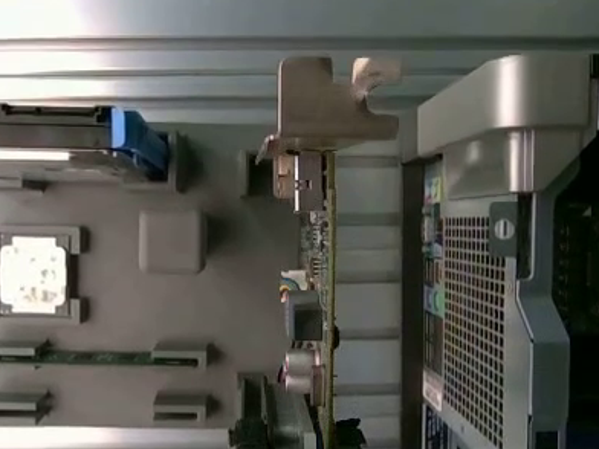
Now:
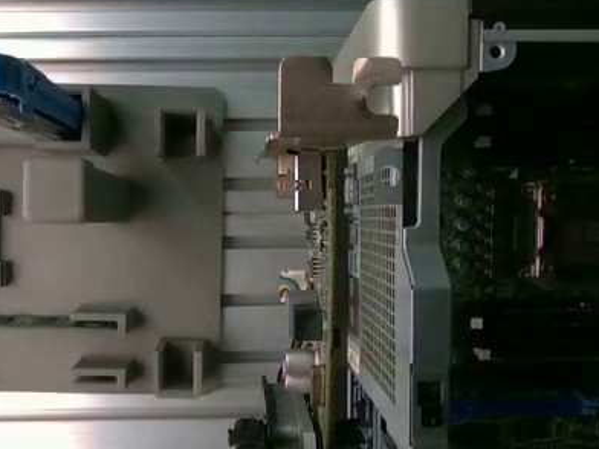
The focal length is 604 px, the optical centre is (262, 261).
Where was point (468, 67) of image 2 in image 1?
[588, 126]
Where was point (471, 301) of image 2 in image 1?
hidden
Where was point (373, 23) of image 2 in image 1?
[492, 84]
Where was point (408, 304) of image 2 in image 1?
[526, 357]
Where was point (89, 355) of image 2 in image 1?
[164, 390]
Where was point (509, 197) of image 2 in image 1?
[582, 235]
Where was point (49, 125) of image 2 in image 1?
[143, 170]
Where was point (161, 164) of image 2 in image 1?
[242, 203]
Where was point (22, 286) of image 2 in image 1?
[99, 322]
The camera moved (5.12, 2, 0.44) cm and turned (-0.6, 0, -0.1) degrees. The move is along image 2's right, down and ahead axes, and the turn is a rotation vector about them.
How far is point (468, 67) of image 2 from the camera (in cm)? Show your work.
Same point in image 1: (588, 126)
Lens distortion: small
With the camera's turn undone = (588, 126) rotated by (0.6, 0, 0.1) degrees = (589, 120)
Parallax in x = 589 − 468 = 121 px
Pixels from centre = 589 − 262 = 327 px
Depth = (focal length × move right − pixels from centre × move ahead) / parallax = (604 × 5.12 − 327 × 0.44) / 121 = (3092.48 − 143.88) / 121 = 2948.6 / 121 = 24.4 cm
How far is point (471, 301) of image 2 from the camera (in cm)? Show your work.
Same point in image 1: hidden, so can't triangulate
Depth ≈ 39.9 cm
